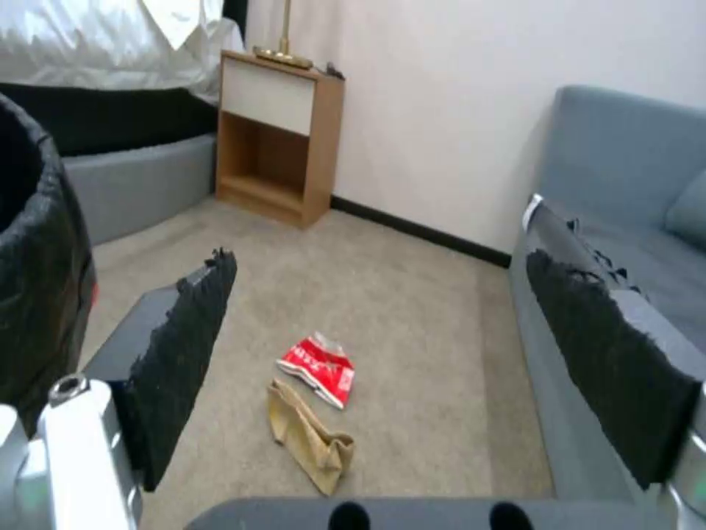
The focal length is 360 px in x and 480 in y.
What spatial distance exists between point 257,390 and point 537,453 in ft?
1.898

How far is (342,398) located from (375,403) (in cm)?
7.6

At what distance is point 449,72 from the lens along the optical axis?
4.686ft

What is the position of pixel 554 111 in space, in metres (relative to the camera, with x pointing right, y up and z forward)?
(0.729, 0.419, 1.298)

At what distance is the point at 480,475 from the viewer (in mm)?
661

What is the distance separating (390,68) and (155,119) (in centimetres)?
89.7

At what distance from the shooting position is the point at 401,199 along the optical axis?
158.9cm

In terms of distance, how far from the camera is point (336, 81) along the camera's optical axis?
1.430 meters

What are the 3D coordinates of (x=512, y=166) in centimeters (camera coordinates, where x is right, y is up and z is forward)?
(64.1, 29.7, 143.9)

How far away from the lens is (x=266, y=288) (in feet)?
3.340

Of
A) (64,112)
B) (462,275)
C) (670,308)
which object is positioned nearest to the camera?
(670,308)

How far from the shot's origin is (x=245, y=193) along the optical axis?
143.7 cm

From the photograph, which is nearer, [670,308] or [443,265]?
[670,308]

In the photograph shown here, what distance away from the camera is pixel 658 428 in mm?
76

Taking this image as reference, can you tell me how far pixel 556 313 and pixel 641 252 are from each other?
31.51 inches

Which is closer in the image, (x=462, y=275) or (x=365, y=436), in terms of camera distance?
(x=365, y=436)

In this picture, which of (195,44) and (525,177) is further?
(525,177)

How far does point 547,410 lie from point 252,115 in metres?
1.179

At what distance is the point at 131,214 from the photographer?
1082mm

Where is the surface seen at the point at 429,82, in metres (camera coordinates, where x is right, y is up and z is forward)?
(0.311, 0.556, 1.458)

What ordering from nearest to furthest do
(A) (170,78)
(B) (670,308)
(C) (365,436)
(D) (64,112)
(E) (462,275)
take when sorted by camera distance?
1. (B) (670,308)
2. (C) (365,436)
3. (D) (64,112)
4. (A) (170,78)
5. (E) (462,275)

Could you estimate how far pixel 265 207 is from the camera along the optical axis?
1426 mm

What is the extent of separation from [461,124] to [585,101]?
427 mm
